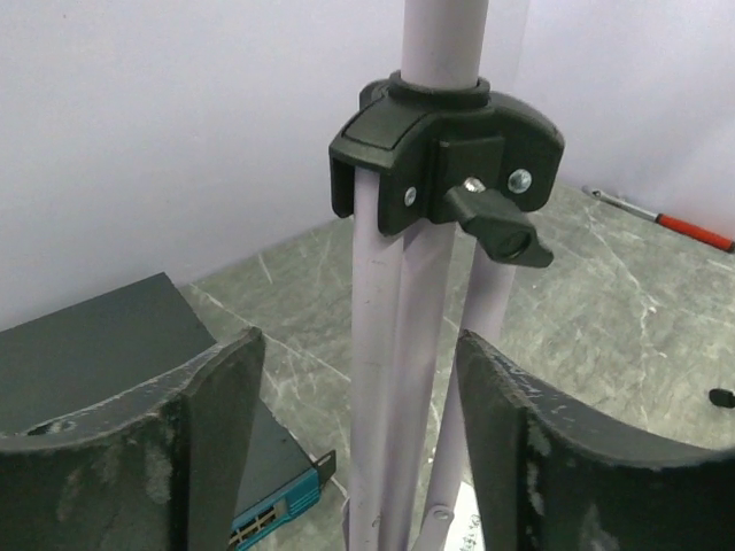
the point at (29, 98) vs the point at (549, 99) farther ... the point at (549, 99)
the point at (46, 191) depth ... 44.6 cm
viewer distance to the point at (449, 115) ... 13.4 cm
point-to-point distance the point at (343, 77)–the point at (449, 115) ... 51.9 cm
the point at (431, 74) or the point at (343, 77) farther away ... the point at (343, 77)
